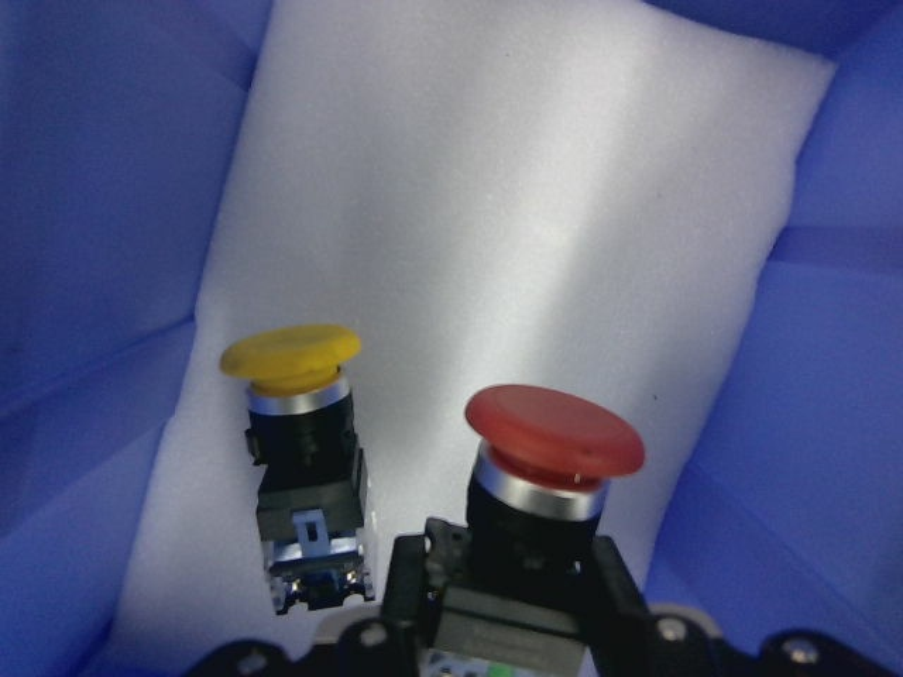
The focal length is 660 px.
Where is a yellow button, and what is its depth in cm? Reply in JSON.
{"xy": [289, 360], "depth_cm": 18.1}
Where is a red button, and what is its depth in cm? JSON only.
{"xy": [553, 437], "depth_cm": 13.9}
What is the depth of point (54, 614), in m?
0.176
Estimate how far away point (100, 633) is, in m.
0.220
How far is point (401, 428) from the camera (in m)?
0.229
